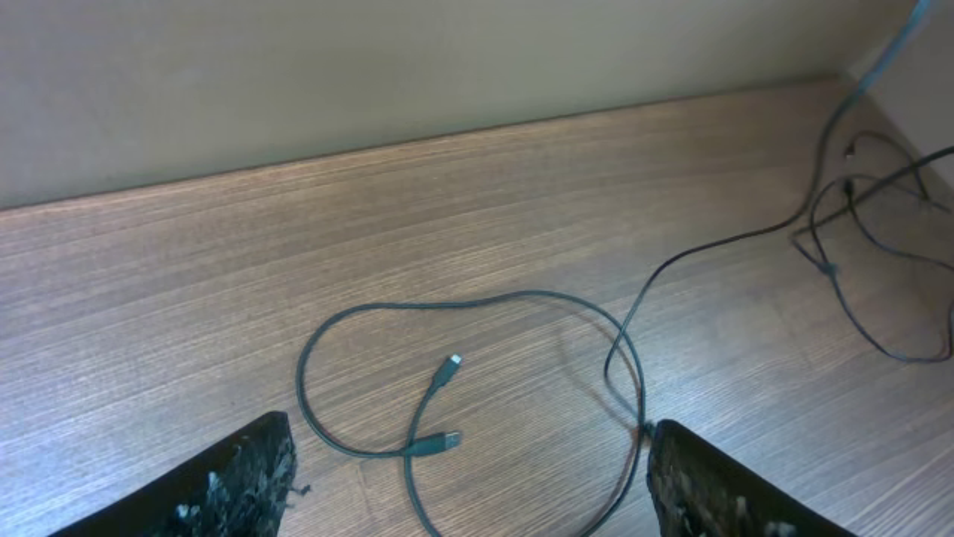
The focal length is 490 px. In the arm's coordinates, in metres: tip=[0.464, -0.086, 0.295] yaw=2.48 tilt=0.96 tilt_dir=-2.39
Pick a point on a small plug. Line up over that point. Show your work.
Small plug: at (438, 442)
Spot straight below the gripper: (383, 502)
Gap right in the image ≈ 0.039 m
Gap up in the image ≈ 0.043 m
Image right, in the arm's axes = (cos(yaw), sin(yaw)) = (cos(2.48), sin(2.48)) = (-0.789, 0.614)
Image up, in the arm's axes = (-sin(yaw), cos(yaw)) = (-0.614, -0.789)
Move = gap right × image right + gap up × image up = 0.039 × (-0.789, 0.614) + 0.043 × (-0.614, -0.789) = (-0.057, -0.010) m
New position = tip + move = (0.464, -0.086) + (-0.057, -0.010) = (0.407, -0.096) m
Length of the move = √((-0.057)² + (-0.010)²) = 0.058 m
Already lined up (within 0.02 m)? 0.058 ≥ 0.02, so no
